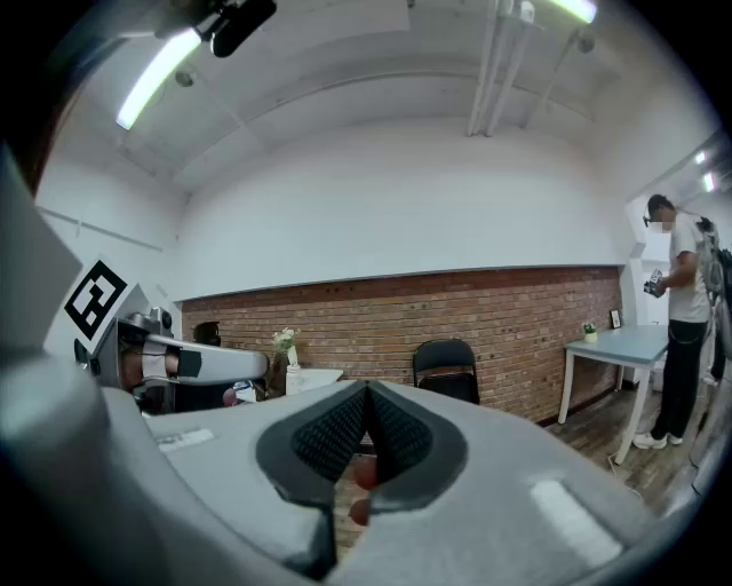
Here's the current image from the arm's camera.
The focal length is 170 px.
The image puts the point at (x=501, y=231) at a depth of 41.0 inches.
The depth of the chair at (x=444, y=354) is 43.3 inches.
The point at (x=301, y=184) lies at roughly 53.9 inches from the camera.
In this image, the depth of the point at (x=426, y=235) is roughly 44.7 inches.
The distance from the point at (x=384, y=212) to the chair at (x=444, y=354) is 43.1 inches.
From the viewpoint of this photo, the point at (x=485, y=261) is 41.0 inches away.
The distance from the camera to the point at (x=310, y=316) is 53.4 inches.
